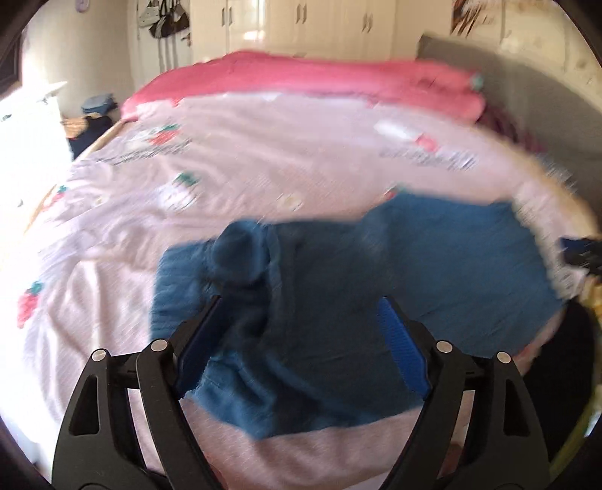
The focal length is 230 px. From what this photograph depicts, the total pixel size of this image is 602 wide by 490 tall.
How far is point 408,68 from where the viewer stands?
0.836 m

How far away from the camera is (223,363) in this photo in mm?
105

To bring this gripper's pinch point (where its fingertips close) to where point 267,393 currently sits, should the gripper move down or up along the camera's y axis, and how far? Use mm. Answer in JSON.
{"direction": "down", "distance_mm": 41}

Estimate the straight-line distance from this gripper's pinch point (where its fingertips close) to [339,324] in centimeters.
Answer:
3.0

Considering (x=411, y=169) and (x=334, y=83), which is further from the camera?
(x=334, y=83)

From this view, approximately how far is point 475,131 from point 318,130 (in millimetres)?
711

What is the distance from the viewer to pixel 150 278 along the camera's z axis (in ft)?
0.584

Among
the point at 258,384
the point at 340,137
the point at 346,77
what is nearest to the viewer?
the point at 258,384

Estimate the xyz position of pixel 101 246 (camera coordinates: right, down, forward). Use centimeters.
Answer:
(-23.6, 0.7, 19.9)

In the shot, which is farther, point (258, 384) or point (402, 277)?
point (402, 277)

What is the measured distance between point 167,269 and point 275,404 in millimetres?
108

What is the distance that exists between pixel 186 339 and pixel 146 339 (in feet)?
0.358

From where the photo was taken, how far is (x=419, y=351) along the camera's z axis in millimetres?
66

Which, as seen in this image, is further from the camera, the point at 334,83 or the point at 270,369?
the point at 334,83

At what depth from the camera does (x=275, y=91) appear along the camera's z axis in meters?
0.593

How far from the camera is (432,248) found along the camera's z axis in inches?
7.68

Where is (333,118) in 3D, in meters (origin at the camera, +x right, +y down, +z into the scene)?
(0.077, -0.276, 0.473)

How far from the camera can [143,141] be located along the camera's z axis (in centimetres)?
40.4

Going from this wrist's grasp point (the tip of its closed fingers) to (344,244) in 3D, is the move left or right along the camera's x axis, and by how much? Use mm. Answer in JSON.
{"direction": "right", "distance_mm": 35}

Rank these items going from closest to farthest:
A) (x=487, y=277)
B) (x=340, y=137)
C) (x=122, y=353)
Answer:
(x=122, y=353) → (x=487, y=277) → (x=340, y=137)

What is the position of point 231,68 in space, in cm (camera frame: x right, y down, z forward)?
(-23.5, -58.3, 60.3)

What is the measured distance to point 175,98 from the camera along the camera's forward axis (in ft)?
1.792

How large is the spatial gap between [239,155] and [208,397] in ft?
1.084

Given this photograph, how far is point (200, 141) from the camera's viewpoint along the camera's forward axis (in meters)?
0.379

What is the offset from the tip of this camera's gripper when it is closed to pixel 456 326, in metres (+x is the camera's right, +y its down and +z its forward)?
(0.128, 0.035, 0.017)

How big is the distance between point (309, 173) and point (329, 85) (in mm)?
488

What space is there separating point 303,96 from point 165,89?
475 millimetres
